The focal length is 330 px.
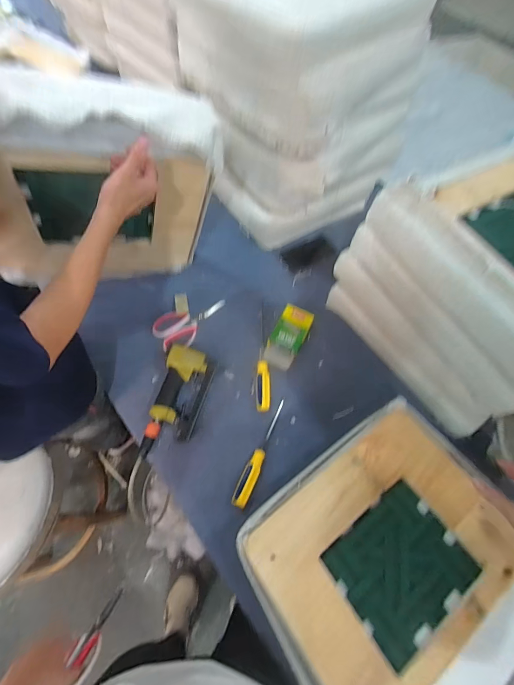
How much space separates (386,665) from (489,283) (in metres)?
0.651

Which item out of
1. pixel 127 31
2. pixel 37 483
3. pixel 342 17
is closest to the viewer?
pixel 342 17

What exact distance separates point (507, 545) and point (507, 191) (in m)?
0.702

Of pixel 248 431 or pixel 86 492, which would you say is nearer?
pixel 248 431

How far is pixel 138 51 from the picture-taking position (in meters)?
1.141

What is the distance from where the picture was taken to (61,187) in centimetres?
64.5

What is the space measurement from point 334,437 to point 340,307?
339mm

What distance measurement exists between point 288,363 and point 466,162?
643 millimetres

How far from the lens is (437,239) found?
1.826ft

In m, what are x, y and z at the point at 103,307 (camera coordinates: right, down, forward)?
(-0.392, -0.089, 0.841)

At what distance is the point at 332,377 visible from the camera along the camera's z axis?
82.4 cm

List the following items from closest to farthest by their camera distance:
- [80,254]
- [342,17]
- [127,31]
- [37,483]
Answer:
[80,254] → [342,17] → [37,483] → [127,31]

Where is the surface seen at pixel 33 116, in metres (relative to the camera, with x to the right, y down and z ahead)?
(-0.309, -0.313, 0.455)

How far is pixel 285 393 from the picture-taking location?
2.618 ft

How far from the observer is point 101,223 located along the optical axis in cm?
50.9

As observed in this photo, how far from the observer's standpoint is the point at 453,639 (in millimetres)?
560

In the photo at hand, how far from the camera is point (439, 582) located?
1.956 feet

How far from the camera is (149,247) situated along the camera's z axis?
827 millimetres

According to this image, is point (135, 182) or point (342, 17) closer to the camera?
point (135, 182)

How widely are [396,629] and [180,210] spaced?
0.915 metres

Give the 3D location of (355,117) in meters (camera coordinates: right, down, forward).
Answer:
(0.246, -0.559, 0.816)

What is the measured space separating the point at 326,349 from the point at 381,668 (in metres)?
0.599

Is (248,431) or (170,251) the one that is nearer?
(248,431)
